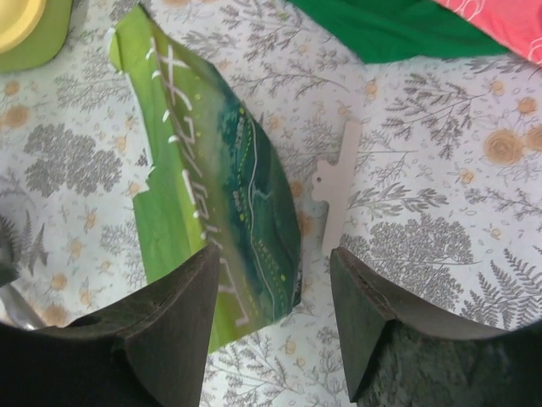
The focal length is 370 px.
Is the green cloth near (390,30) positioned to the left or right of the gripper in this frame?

For the green cloth near (390,30), it's right.

